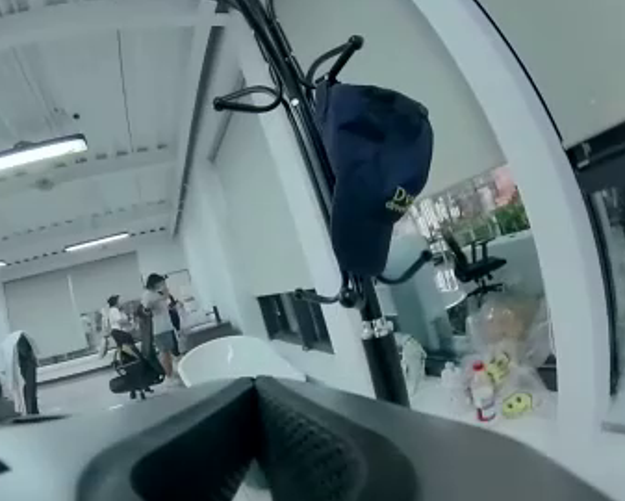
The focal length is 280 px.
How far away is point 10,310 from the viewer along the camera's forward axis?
283.9 cm

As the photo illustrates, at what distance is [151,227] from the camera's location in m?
3.676

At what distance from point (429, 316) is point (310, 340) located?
1.041 meters

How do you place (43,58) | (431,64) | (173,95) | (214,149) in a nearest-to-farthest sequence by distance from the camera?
(431,64) < (43,58) < (173,95) < (214,149)

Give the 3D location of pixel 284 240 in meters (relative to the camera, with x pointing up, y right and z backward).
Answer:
(0.073, -0.196, -1.995)

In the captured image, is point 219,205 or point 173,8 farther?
point 219,205

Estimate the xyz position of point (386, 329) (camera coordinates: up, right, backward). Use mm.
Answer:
(-117, 113, -420)

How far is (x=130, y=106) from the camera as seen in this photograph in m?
2.004

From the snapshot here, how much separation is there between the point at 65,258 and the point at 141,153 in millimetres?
2255

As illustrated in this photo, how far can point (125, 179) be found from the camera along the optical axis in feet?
9.671

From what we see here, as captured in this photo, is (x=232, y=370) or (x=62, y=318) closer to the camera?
(x=232, y=370)

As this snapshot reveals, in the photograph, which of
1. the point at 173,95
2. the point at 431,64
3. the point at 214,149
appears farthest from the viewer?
the point at 214,149

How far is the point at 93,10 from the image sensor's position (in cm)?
97.9

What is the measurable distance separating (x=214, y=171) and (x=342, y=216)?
290.5cm

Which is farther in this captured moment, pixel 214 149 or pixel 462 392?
pixel 214 149

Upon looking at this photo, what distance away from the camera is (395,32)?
80.2 centimetres

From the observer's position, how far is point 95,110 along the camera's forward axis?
1828 mm

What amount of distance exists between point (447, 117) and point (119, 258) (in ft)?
14.257

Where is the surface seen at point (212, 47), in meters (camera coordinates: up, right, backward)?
(1.554, -0.697, -1.744)

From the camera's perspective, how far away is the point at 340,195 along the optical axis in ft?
1.155

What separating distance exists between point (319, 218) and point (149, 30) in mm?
1746

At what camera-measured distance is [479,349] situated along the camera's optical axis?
101.5 cm

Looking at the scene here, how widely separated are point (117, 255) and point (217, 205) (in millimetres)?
2188
